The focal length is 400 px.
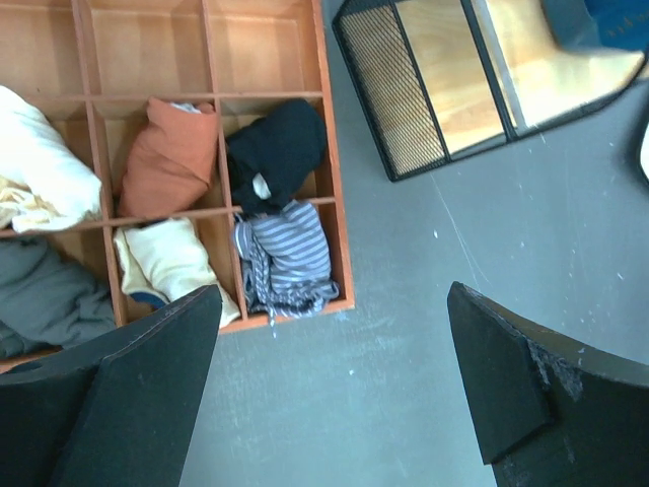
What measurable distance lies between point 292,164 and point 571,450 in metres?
0.25

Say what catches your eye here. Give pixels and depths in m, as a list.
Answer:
- wooden tray (339, 203): 0.320 m

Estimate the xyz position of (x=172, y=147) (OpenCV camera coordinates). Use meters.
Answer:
(-0.112, -0.069, 0.282)

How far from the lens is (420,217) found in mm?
398

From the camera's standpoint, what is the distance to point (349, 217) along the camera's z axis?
0.37m

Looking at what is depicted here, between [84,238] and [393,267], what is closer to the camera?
[84,238]

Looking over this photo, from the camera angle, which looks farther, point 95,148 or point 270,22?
point 270,22

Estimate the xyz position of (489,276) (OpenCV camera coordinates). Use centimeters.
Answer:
(17.2, 3.5, 42.6)

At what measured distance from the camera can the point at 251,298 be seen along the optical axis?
312 millimetres

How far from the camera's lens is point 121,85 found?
1.011 feet

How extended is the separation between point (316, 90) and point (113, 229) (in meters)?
0.19

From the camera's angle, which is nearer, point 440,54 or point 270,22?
point 270,22

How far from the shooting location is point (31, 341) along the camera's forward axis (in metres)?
0.26

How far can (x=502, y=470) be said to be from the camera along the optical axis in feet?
0.33

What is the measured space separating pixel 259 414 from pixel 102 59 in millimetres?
318

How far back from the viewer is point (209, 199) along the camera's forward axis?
322 millimetres

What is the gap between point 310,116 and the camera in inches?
11.98

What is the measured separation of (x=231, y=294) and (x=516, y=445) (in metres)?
0.25
